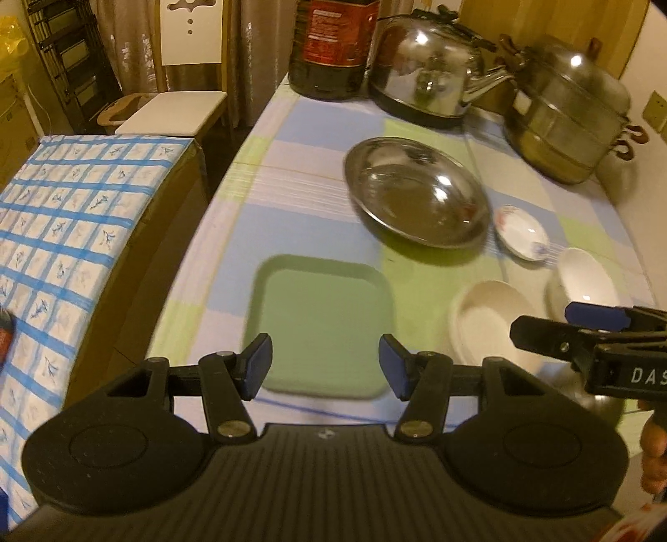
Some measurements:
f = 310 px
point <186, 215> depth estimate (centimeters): 100.6
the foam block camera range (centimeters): No foam block visible.
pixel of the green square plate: <320, 324>
